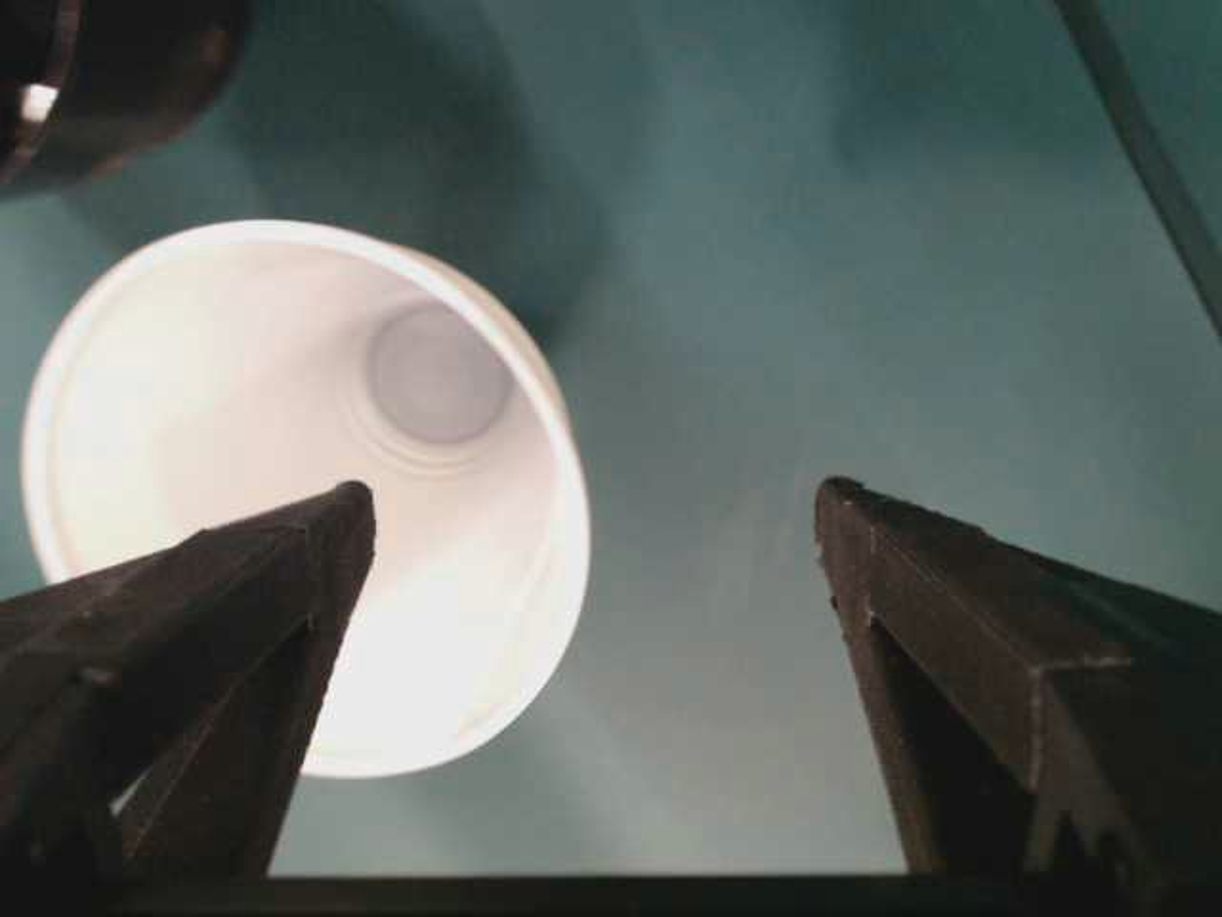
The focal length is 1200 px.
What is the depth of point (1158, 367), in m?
0.220
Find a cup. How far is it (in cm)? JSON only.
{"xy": [285, 476], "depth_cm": 21.8}
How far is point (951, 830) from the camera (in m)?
0.097
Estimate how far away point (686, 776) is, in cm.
25.9
